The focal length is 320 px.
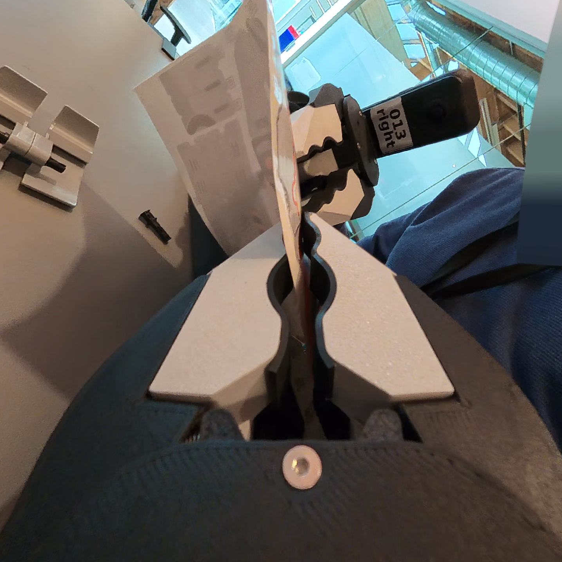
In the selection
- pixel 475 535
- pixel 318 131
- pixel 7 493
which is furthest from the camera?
pixel 318 131

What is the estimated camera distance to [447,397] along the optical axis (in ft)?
0.209

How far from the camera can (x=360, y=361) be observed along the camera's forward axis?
0.233 feet

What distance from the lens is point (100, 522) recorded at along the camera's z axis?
0.049 m

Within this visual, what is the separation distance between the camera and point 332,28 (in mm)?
3278

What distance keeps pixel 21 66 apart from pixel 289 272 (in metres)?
0.223

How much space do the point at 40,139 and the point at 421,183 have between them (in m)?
2.991

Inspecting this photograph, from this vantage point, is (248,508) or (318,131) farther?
(318,131)

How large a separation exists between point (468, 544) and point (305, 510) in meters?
0.022

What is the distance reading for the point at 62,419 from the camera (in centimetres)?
6.6

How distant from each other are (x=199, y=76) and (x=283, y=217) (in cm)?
8.1

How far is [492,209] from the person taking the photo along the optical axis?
0.270 metres

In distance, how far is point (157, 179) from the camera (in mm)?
249

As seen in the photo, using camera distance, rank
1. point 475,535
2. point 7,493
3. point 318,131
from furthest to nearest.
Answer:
point 318,131 > point 7,493 > point 475,535

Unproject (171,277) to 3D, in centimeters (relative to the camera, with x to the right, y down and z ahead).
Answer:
(-6.8, -0.4, 20.9)

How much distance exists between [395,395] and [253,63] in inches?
4.28

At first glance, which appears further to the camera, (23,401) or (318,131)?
(318,131)

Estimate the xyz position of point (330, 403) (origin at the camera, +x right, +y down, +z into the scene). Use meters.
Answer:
(0.034, 0.080, 0.219)

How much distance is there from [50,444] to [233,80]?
124 mm

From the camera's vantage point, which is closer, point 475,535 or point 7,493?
point 475,535

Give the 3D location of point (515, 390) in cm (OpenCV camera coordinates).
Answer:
(4.8, 2.2, 6.3)

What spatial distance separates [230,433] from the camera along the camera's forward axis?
61 mm

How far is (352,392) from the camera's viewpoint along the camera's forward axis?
70mm
